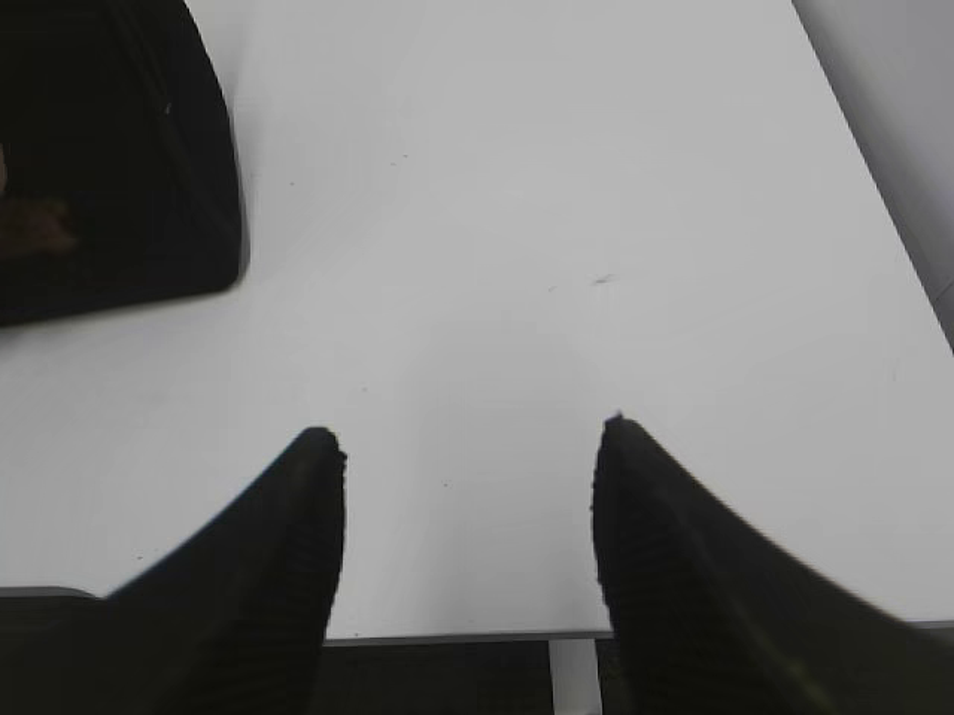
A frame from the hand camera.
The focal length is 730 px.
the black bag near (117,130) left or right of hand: left
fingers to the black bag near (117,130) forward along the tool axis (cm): 22.9
